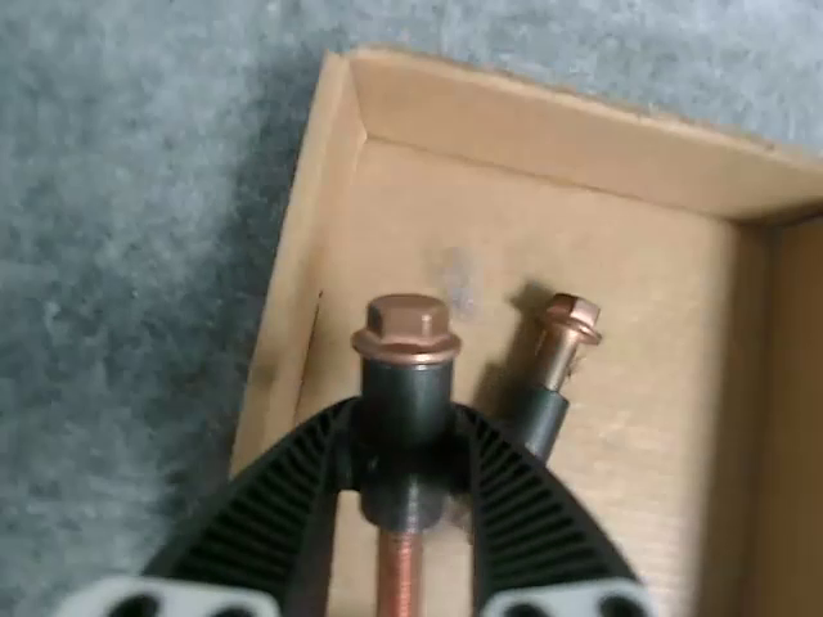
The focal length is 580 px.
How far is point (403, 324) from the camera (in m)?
0.110
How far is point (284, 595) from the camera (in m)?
0.074
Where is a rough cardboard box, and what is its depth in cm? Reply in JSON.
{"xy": [664, 219], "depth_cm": 19.7}
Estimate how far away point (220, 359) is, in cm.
17.1
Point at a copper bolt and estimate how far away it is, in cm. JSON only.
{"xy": [570, 318], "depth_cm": 17.4}
